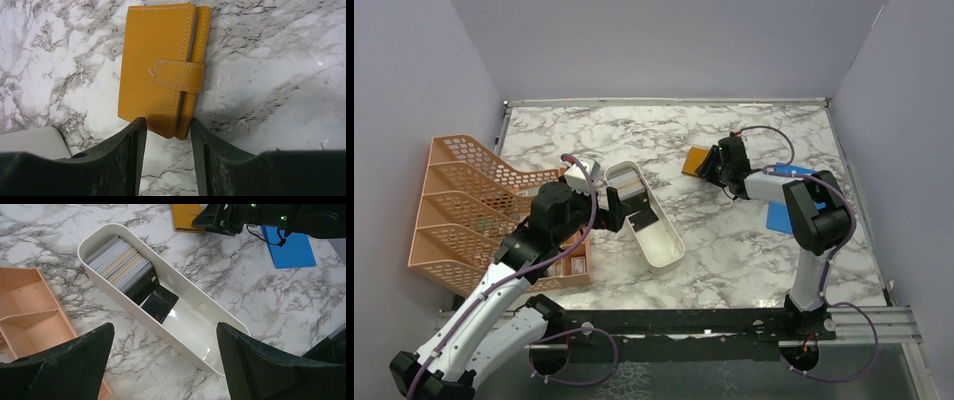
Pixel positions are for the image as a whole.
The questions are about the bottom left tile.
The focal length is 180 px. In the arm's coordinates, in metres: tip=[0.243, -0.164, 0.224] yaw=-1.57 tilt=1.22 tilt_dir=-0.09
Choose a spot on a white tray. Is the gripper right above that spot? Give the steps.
White tray: pixel (192, 318)
Spot straight below the gripper: (143, 349)
Gap right in the image: about 0.101 m
Gap up in the image: about 0.067 m
Image right, in the arm's axes = (cos(yaw), sin(yaw)) = (cos(-1.57), sin(-1.57)) = (0.001, -1.000)
Image up, in the arm's axes = (-sin(yaw), cos(yaw)) = (1.000, 0.001)
Move = gap right * image right + gap up * image up = 0.101 * (0.001, -1.000) + 0.067 * (1.000, 0.001) = (0.067, -0.101) m
Goal = tip + move = (0.243, -0.164) + (0.067, -0.101) = (0.310, -0.265) m
Length of the move = sqrt(0.067^2 + (-0.101)^2) = 0.121 m
Lined up (within 0.02 m)? 0.121 >= 0.02, so no
